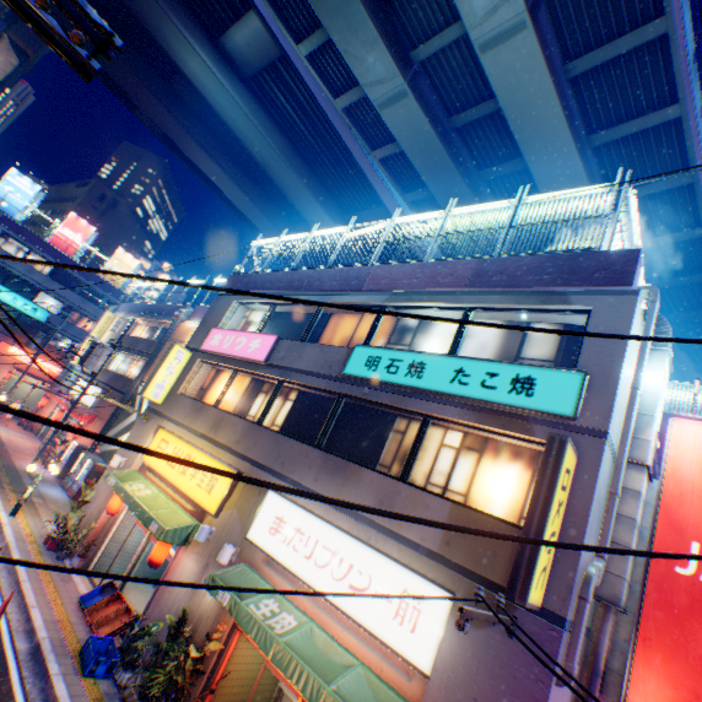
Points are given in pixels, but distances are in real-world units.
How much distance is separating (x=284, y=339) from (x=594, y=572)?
10493mm

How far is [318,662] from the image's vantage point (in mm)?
7049

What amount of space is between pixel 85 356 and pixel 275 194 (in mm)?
19992

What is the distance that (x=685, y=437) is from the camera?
294 inches

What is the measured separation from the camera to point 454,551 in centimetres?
711

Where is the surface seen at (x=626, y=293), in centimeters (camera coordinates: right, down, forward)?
(541, -112, 785)

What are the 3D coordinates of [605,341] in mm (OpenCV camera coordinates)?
(4839, -173, 7589)

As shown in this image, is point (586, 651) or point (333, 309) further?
point (333, 309)

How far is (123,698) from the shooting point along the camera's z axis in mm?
8749

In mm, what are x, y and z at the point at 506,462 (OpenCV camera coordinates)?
(3140, 2255, 8038)

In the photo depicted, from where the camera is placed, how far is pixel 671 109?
1593 centimetres

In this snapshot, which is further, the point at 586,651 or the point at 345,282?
the point at 345,282

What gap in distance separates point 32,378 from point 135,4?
3927cm

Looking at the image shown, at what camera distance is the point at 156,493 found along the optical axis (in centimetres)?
1280

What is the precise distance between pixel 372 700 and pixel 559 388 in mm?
6237

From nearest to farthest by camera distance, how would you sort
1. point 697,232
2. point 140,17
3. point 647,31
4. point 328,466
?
point 328,466 < point 647,31 < point 697,232 < point 140,17

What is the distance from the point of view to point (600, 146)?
18348 millimetres

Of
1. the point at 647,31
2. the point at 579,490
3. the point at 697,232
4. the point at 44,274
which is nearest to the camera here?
the point at 579,490

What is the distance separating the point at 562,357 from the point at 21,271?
49.4m

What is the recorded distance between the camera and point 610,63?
51.0 ft

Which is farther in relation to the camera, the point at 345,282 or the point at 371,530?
the point at 345,282

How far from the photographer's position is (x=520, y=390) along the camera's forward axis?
7907 millimetres

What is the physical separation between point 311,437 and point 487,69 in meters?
16.0
